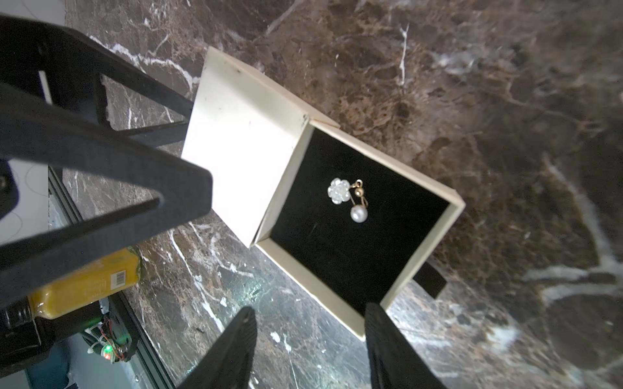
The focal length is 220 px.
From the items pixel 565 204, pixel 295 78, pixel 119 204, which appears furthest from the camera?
pixel 119 204

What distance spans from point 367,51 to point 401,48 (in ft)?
0.058

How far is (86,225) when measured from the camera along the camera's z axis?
0.064 m

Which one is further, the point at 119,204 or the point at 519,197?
the point at 119,204

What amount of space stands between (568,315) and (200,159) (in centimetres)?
19.5

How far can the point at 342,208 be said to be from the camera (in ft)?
0.363

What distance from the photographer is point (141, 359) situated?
33.3 cm

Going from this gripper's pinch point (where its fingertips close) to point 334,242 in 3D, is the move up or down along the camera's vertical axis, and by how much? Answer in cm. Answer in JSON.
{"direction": "up", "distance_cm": 2.6}

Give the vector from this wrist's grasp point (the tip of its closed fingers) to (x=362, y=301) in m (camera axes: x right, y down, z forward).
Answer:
(0.026, 0.000, 0.015)

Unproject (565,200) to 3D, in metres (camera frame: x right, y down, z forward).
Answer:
(0.101, 0.003, 0.086)

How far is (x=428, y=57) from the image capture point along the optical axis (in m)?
0.103

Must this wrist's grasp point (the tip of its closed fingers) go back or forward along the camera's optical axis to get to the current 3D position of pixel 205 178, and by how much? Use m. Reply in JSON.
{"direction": "back", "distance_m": 0.022}

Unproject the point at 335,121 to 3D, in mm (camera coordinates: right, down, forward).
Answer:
(15, -40, 130)

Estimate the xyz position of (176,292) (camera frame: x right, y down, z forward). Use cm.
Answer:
(-15.7, 10.8, 25.4)

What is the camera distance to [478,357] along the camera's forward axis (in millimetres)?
108

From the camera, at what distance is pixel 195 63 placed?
0.186m

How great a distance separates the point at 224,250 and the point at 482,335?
0.188 m

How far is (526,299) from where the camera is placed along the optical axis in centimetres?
9.6

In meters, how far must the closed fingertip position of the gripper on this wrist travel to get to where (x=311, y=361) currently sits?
0.094

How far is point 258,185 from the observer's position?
117mm

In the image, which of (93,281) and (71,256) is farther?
(93,281)

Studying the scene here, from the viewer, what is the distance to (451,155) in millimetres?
103

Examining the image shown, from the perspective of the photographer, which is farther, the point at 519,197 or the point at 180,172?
the point at 519,197

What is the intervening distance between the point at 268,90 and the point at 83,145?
0.073 metres

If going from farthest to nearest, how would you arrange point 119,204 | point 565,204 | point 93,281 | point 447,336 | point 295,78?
1. point 119,204
2. point 93,281
3. point 295,78
4. point 447,336
5. point 565,204

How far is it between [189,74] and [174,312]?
250mm

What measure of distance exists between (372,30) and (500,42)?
0.056m
